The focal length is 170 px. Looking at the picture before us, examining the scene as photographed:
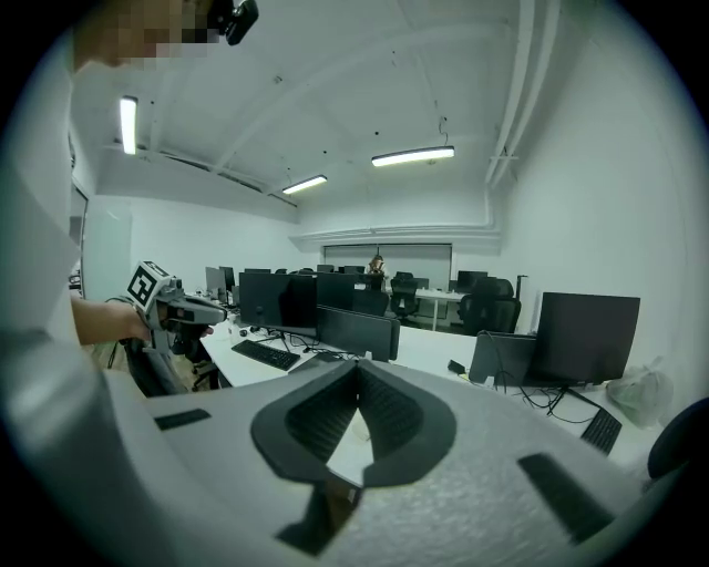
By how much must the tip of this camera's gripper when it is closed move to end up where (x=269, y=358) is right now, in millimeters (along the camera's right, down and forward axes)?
(-478, 392, 713)

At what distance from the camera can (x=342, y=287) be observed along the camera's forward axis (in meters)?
1.19

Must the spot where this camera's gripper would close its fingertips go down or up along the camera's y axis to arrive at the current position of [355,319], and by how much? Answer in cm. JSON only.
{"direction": "down", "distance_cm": 17.7}

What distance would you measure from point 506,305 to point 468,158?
112.77 inches

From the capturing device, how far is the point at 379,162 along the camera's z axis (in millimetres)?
2226

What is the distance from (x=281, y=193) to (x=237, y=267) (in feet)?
8.56

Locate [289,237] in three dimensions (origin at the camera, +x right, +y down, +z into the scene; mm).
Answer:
(-2104, -1283, 4959)

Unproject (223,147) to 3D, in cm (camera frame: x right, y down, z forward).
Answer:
(-267.9, -262.3, 229.3)

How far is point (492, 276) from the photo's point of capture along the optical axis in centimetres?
287.8

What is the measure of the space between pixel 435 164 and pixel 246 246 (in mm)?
4807

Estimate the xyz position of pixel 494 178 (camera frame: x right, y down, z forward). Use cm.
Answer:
(233.0, -168.7, 210.1)

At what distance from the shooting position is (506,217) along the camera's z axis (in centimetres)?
236.7

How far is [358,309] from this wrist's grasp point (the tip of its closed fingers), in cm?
175.7

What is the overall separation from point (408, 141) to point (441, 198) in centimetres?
143.4

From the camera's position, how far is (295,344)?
1.02 m

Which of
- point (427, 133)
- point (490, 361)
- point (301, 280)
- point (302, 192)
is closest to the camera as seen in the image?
point (490, 361)

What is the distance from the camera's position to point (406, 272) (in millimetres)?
2995

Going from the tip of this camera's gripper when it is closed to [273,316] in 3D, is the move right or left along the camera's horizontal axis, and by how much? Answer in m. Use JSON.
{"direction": "left", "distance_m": 0.530}

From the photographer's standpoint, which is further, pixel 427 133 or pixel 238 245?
pixel 238 245

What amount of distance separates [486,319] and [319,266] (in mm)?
4355

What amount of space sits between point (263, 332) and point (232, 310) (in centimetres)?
79.8

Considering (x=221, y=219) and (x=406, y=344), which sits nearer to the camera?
(x=406, y=344)

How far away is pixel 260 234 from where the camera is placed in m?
4.19

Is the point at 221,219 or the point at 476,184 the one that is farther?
the point at 221,219

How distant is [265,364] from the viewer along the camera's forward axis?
772 mm

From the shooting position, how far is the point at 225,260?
133.70 inches

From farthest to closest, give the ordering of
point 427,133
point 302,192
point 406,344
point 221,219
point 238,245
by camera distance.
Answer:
1. point 302,192
2. point 238,245
3. point 221,219
4. point 427,133
5. point 406,344
